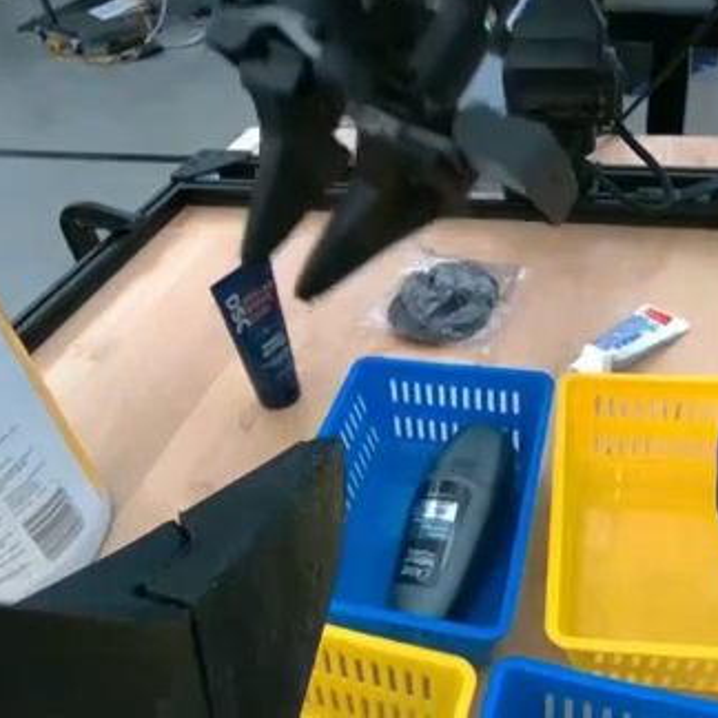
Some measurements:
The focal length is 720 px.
How far sideways, vertically and forward or back is the dark grey deodorant stick @ column 453, row 519 from the tool tip (centimeters)? left by 1.4, down by 14.6, forward by 19.1
